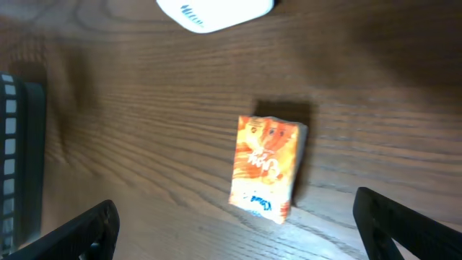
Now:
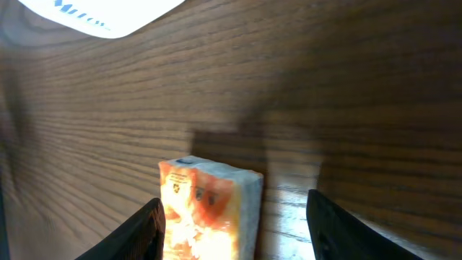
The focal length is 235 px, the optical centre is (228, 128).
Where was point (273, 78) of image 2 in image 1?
[321, 69]
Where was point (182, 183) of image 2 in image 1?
[258, 127]
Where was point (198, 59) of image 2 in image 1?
[267, 53]
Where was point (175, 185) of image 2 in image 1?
[252, 128]
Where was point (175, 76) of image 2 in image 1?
[248, 63]
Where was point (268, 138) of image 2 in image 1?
[313, 105]
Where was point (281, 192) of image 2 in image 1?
[318, 140]
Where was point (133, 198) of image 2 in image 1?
[196, 151]
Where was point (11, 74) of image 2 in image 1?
[80, 52]
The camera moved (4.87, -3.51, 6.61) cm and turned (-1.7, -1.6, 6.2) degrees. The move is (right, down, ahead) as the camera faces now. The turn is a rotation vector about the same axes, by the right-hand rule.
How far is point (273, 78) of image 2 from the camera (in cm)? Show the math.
In image 1: (321, 69)
Lens distortion: small
With the camera's turn undone = (321, 69) rotated by (1.7, 1.6, -6.2) degrees = (322, 51)
Disparity in x = 322 - 273 = 49 px
Pixels from centre = 322 - 228 = 94 px
Depth = (focal length × move right - pixels from centre × move ahead) / disparity = (235 × 4.87 - 94 × 6.61) / 49 = (1144.45 - 621.34) / 49 = 523.11 / 49 = 10.7 cm
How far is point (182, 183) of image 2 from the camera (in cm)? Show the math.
In image 1: (258, 127)
Lens distortion: small
With the camera's turn undone = (258, 127) rotated by (1.7, 1.6, -6.2) degrees = (264, 116)
Disparity in x = 264 - 182 = 82 px
Pixels from centre = 264 - 228 = 36 px
Depth = (focal length × move right - pixels from centre × move ahead) / disparity = (235 × 4.87 - 36 × 6.61) / 82 = (1144.45 - 237.96) / 82 = 906.49 / 82 = 11.1 cm
